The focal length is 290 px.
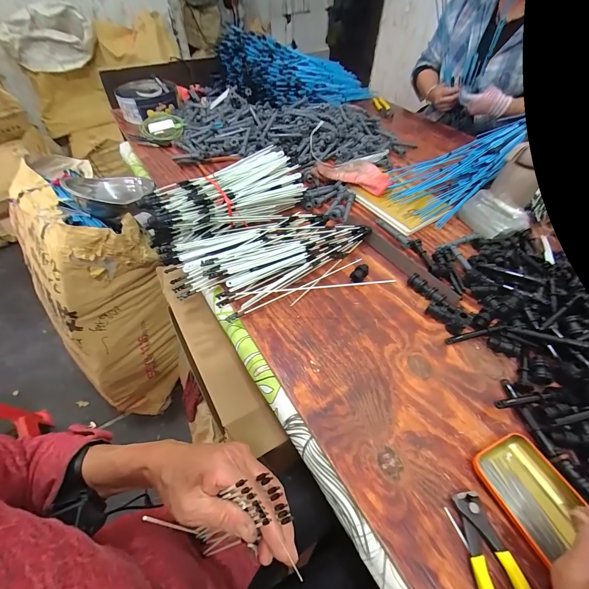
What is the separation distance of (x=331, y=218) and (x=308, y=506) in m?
0.544

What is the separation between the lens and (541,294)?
1.500 feet

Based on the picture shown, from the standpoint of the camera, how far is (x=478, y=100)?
941mm

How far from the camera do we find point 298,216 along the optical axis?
1.849 ft

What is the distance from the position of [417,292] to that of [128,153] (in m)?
0.913

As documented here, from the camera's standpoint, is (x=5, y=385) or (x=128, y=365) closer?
(x=128, y=365)

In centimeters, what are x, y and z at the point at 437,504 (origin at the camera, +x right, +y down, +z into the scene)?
(15.5, 22.8, 31.7)

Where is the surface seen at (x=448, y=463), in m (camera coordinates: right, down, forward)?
(0.181, 0.198, 0.343)

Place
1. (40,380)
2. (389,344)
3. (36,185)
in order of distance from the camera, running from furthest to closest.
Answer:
1. (40,380)
2. (36,185)
3. (389,344)

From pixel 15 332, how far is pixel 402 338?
1801mm

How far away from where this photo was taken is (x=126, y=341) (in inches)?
33.90

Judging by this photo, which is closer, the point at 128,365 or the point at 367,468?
the point at 367,468

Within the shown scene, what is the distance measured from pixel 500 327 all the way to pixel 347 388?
0.855ft

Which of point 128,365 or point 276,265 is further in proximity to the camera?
point 128,365

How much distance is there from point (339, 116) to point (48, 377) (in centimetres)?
155.9

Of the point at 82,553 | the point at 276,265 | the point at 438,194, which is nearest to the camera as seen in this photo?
the point at 82,553

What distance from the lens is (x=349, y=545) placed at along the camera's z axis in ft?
1.679

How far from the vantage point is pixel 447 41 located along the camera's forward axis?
44.45 inches

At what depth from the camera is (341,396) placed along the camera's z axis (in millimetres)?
389

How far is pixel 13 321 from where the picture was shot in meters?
1.457

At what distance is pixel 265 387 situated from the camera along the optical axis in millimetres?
423

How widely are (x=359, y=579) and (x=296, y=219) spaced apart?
0.605m

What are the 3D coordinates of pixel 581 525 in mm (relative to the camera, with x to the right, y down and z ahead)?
(254, 205, 259)
